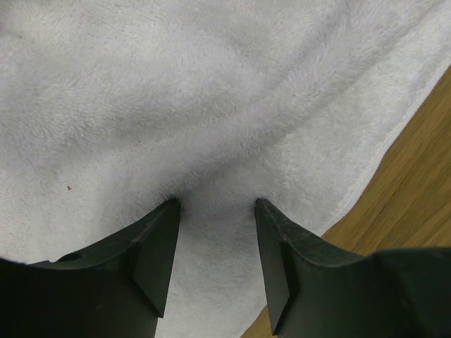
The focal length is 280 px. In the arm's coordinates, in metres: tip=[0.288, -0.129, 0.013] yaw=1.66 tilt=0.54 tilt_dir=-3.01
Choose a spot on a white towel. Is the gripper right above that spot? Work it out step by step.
White towel: pixel (218, 105)
Spot straight below the gripper: (216, 202)
Gap right in the picture: about 0.003 m
Gap up in the picture: about 0.052 m
Picture right, in the arm's axes = (cos(yaw), sin(yaw)) = (cos(1.66), sin(1.66)) = (-0.089, 0.996)
Picture up, in the arm's axes = (-sin(yaw), cos(yaw)) = (-0.996, -0.089)
Move = gap right * picture right + gap up * picture up = 0.003 * (-0.089, 0.996) + 0.052 * (-0.996, -0.089) = (-0.052, -0.002) m
New position = tip + move = (0.288, -0.129) + (-0.052, -0.002) = (0.236, -0.131) m
Length of the move = sqrt((-0.052)^2 + (-0.002)^2) = 0.052 m
Lined up (within 0.02 m)? 0.052 >= 0.02, so no
